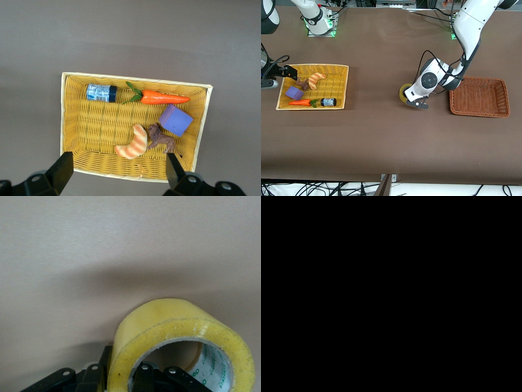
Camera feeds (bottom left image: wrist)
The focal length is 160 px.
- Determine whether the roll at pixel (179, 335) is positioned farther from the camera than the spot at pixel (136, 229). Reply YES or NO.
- NO.
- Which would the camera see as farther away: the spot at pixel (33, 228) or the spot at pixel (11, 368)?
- The spot at pixel (11, 368).
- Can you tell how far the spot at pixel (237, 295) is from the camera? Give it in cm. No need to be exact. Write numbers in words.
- Sixteen centimetres.
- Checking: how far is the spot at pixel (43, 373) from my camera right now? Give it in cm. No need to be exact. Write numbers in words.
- Sixteen centimetres.
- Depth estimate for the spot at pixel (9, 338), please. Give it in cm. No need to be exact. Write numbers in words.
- Fifteen centimetres.
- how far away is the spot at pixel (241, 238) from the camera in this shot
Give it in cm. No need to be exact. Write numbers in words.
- Fifteen centimetres.
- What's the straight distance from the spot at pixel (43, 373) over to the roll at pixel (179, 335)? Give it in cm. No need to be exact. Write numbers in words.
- Fifteen centimetres.
